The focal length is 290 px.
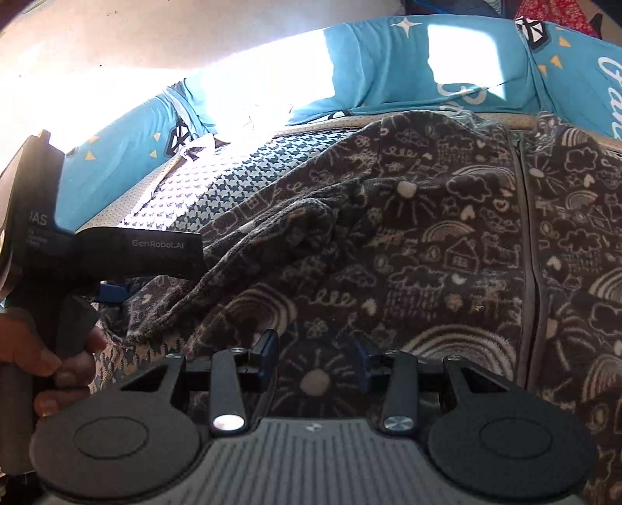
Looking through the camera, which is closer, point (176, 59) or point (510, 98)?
point (510, 98)

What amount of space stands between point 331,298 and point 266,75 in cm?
46.7

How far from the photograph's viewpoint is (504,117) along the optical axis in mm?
300

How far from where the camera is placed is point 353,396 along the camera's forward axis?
13.9cm

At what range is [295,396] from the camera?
14.6 cm

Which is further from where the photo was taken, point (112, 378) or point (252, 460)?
point (112, 378)

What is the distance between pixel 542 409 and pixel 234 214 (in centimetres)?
29.4

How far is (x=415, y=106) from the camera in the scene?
365 millimetres

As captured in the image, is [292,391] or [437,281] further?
[437,281]

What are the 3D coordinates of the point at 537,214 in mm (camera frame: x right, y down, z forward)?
(184, -45, 182)

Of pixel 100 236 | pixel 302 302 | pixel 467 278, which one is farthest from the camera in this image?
pixel 302 302

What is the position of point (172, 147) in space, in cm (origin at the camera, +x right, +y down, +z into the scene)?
(-30.5, -26.7, 53.6)

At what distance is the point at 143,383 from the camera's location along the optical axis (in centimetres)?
7.0

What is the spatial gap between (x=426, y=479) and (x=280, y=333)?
149mm

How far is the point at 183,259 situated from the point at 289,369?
9.1cm

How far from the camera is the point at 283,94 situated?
0.458m

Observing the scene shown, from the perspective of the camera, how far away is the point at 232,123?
0.532 m

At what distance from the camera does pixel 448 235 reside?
0.662 ft

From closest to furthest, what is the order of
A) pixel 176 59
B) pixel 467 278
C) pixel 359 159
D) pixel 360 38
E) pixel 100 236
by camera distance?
pixel 100 236 < pixel 467 278 < pixel 359 159 < pixel 360 38 < pixel 176 59

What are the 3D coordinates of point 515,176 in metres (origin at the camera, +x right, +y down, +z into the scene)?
(0.188, -0.087, 0.210)

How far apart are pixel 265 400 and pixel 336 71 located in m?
0.476

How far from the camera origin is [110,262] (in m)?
0.133

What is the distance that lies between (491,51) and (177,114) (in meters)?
0.617
